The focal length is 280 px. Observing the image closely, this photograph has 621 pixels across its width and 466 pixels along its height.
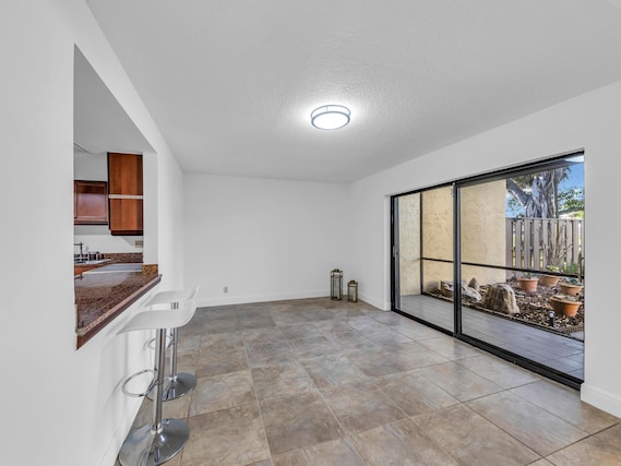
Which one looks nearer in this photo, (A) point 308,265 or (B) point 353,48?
(B) point 353,48

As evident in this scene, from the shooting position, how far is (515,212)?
10.7 feet

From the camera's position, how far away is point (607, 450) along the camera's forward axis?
1808 millimetres

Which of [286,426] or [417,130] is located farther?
[417,130]

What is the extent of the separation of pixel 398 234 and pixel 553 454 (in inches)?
134

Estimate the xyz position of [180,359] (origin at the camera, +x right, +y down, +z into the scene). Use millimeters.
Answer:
(-1407, 1364, 2902)

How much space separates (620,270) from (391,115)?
2.09 m

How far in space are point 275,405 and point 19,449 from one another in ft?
5.48

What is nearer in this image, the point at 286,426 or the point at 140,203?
the point at 286,426

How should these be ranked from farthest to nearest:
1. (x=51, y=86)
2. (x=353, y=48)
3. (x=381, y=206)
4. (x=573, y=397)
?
1. (x=381, y=206)
2. (x=573, y=397)
3. (x=353, y=48)
4. (x=51, y=86)

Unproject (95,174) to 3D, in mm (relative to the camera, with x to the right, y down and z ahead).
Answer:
(-2914, -796, 3582)

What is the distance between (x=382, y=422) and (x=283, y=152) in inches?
121

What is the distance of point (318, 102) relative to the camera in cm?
229

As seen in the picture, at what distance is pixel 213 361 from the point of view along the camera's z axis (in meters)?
2.87

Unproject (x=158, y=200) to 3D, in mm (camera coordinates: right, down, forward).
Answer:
(-1536, -329, 2704)

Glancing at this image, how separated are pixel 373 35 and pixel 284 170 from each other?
3240 millimetres

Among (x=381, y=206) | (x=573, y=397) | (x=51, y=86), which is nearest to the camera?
(x=51, y=86)

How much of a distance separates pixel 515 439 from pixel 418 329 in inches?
81.2

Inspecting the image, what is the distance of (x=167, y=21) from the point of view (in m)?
1.41

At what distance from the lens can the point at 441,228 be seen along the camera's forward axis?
17.5 ft

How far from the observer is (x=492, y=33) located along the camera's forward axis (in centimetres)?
159

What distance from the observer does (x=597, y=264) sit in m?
2.26

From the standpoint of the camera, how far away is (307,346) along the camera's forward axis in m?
3.29
